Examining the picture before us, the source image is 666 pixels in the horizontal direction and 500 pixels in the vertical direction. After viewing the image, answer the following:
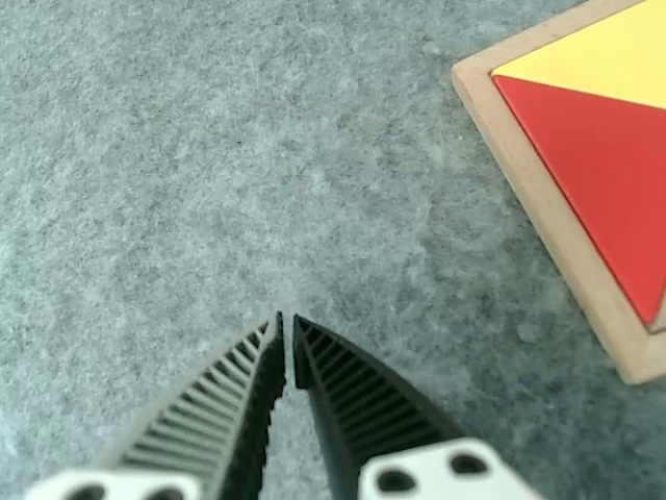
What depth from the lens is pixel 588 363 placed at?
5.38 inches

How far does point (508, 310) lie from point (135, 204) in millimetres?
133

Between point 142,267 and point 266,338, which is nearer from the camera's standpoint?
point 266,338

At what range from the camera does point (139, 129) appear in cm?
18.3

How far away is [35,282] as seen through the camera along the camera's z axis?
176mm

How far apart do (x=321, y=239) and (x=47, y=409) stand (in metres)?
0.11

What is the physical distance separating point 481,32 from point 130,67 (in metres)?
0.13

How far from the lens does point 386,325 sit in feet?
0.49

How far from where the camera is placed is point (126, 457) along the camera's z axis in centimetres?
8.1

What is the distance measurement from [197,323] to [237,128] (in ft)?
0.24

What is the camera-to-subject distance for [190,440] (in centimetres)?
8.5

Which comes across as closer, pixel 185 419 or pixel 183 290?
pixel 185 419

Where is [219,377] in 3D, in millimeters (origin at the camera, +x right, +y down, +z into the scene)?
(-22, 28, 100)

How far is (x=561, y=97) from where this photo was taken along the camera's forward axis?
140 mm

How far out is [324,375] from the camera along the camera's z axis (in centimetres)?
10.4

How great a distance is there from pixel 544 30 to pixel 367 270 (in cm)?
9.3

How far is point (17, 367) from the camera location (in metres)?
0.17

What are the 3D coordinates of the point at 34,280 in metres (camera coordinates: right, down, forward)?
(-0.107, 0.013, 0.176)

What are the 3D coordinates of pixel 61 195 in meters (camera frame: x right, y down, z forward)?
(-0.101, -0.020, 0.183)

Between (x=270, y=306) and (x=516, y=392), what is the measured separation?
0.263 feet

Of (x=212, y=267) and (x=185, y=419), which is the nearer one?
(x=185, y=419)
